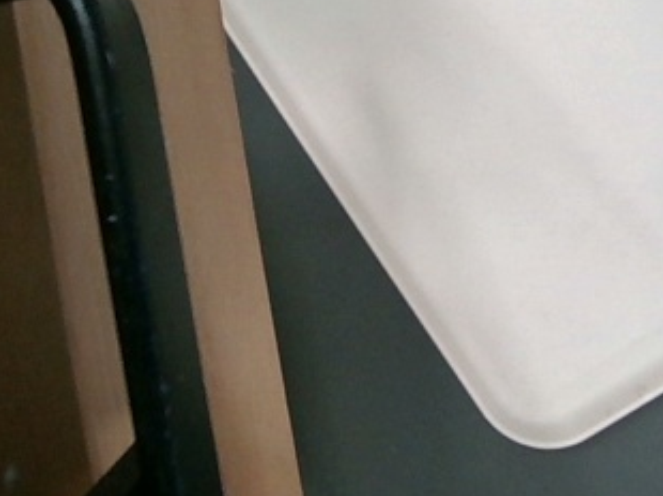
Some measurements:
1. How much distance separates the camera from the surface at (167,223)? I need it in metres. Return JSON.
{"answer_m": 0.137}
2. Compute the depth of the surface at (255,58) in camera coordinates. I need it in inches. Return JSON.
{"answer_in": 16.5}
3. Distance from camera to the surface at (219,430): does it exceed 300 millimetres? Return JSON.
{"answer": false}
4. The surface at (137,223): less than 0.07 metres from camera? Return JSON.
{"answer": false}
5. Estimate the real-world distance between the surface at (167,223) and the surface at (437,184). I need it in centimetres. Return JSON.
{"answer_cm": 26.9}
